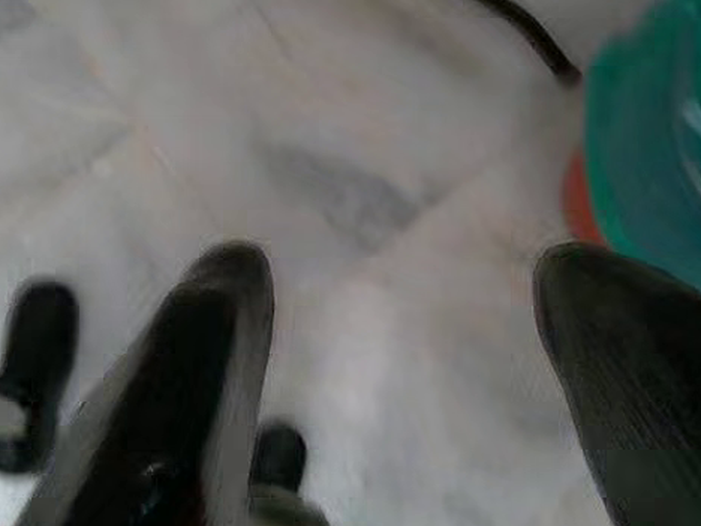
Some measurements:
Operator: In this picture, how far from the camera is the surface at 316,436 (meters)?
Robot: 0.637 m
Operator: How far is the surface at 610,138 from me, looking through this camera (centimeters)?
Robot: 47.7 cm
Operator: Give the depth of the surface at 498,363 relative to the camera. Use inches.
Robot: 26.0 in
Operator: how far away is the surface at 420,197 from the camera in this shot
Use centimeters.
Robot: 67.7 cm
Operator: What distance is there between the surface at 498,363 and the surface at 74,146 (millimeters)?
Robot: 520 mm
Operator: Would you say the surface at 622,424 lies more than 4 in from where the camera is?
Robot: no
